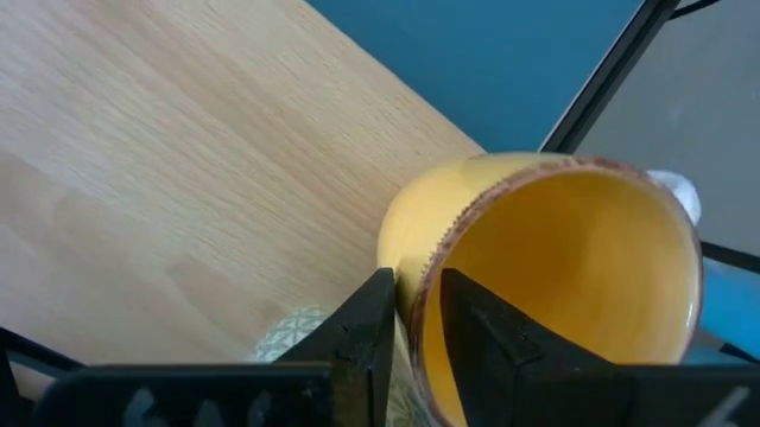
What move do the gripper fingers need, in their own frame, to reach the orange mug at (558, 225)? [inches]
Right 2.2 inches, up 0.1 inches, forward 1.4 inches

